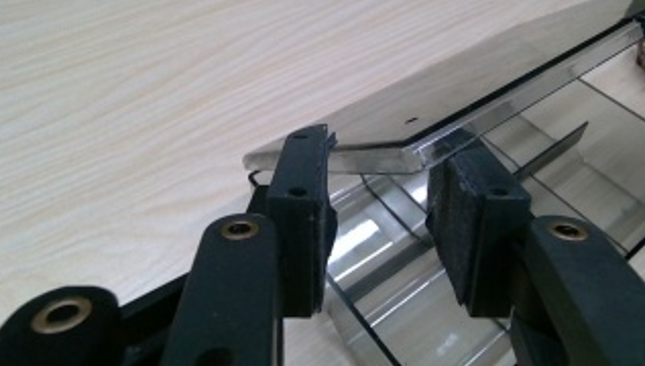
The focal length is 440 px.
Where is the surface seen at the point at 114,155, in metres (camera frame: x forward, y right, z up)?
(0.263, -0.119, 0.016)

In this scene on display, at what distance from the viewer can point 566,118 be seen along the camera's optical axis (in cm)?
25.2

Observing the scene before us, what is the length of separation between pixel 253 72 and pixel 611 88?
25.4cm

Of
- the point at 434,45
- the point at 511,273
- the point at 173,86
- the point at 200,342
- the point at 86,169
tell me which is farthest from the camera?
the point at 434,45

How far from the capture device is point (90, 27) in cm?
34.1

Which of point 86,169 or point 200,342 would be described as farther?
point 86,169

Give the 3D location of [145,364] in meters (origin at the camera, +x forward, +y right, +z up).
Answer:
(0.065, -0.025, -0.026)

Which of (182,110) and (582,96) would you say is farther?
(182,110)

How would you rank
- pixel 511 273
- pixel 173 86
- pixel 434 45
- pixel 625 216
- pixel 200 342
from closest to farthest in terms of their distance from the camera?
pixel 200 342, pixel 511 273, pixel 625 216, pixel 173 86, pixel 434 45

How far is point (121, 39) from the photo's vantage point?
0.33 metres

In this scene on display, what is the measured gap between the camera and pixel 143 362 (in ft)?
0.21

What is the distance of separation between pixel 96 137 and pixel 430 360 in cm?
22.4

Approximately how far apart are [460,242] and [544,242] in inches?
0.69

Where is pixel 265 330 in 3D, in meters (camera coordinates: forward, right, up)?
(0.056, -0.007, -0.018)

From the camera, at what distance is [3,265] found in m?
0.22

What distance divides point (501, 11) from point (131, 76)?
29.4 cm

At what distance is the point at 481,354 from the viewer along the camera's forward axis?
0.620 feet

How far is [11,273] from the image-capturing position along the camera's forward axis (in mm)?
219

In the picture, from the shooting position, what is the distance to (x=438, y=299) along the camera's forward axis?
0.669ft

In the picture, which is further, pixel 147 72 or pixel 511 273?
pixel 147 72

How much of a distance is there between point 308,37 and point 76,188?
187 mm

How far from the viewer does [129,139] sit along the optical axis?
27.0 cm

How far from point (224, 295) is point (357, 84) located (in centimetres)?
25.5
